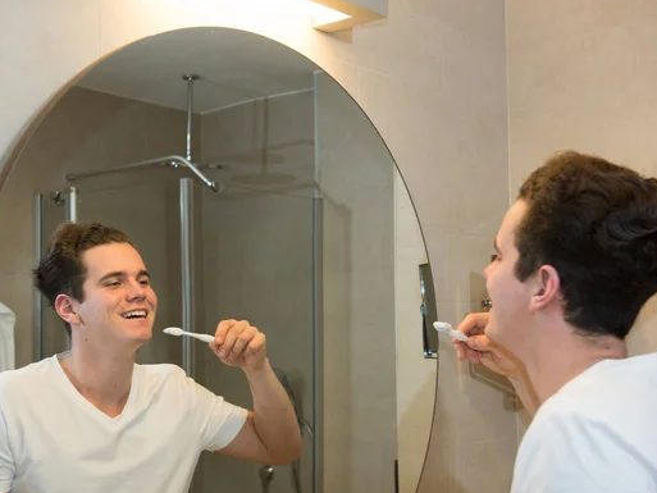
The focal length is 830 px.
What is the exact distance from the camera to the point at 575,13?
1625mm

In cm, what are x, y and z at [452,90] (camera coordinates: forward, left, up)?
(156, -23, 29)

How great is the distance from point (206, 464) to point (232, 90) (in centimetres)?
50

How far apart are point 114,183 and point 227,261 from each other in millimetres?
189

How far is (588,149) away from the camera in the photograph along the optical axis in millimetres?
1596

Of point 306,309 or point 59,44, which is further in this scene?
point 306,309

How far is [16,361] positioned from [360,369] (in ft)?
1.87

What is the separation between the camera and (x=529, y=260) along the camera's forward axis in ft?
3.16

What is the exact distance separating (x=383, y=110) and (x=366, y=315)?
0.36 meters

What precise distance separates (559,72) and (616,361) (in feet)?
3.00

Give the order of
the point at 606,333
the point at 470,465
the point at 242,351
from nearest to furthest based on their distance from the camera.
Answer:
the point at 606,333 < the point at 242,351 < the point at 470,465

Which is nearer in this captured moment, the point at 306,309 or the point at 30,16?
the point at 30,16

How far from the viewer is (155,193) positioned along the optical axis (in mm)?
1003

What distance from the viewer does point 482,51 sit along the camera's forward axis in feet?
5.38

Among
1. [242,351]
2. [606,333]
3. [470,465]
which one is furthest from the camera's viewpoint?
[470,465]

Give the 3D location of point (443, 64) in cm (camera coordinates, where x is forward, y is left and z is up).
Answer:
(154, -21, 34)

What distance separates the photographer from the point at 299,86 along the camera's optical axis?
123 centimetres

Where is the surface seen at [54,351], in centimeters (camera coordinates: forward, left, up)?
(91, 30, -12)

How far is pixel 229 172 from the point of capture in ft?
3.60

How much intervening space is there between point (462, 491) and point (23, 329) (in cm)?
92

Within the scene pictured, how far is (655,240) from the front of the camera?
916 mm

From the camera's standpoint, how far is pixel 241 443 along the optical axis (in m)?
1.10
